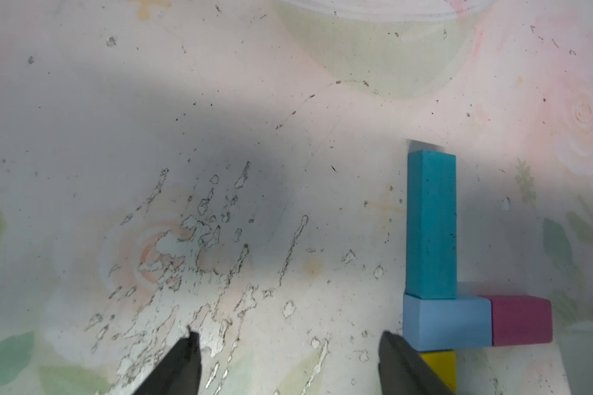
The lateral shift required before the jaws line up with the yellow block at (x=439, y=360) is 4 inches right.
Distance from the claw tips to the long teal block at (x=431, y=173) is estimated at 6 inches.
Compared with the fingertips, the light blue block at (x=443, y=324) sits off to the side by 4 inches right.
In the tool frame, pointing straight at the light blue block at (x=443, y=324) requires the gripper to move down.
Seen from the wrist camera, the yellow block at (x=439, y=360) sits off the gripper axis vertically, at 4 inches down.
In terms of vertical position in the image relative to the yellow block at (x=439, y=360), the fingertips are further up.
